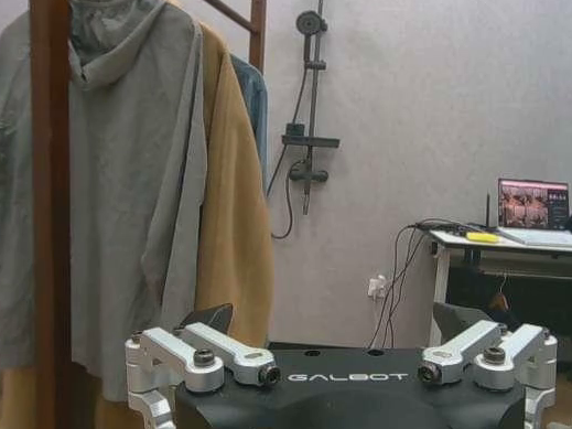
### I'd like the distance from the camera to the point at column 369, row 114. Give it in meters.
Roughly 2.126 meters

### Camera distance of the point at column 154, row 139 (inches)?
Roughly 27.0 inches

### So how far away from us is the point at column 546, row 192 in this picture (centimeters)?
Roughly 193.3 centimeters

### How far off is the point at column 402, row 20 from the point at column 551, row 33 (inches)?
Roughly 28.7 inches

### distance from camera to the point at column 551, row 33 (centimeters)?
Roughly 201.2 centimeters

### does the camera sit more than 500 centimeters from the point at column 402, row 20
No

